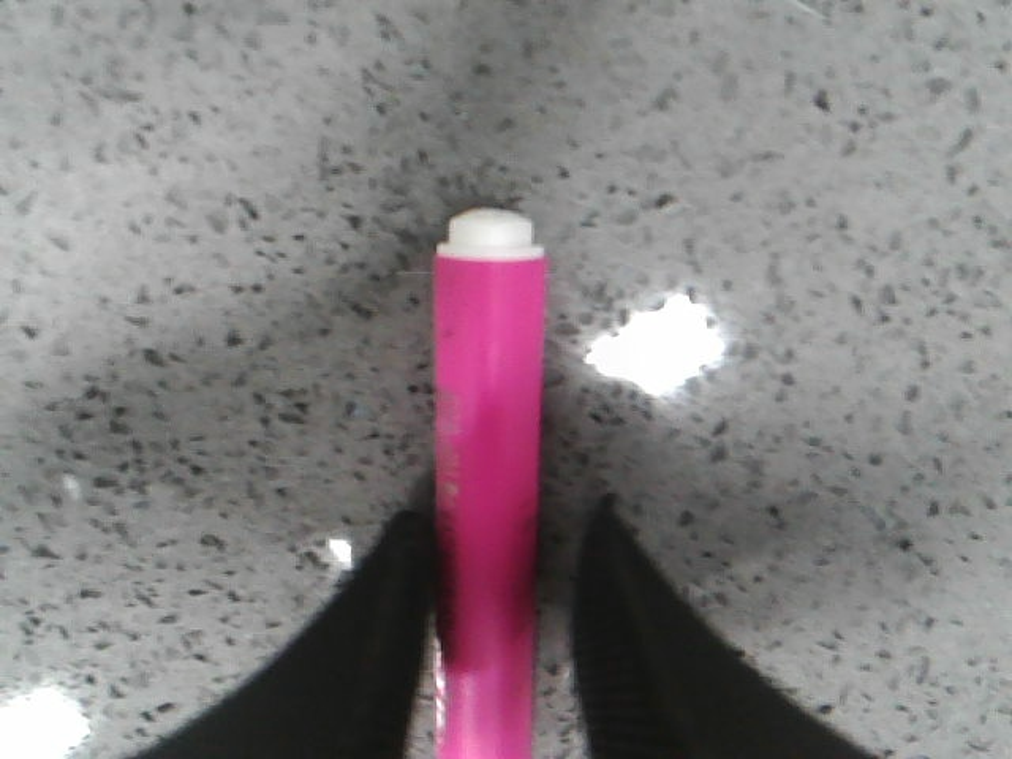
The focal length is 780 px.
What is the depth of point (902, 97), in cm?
11.5
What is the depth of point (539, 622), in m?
0.130
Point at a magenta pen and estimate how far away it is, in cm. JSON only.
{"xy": [490, 261], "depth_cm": 9.7}
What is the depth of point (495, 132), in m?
0.116
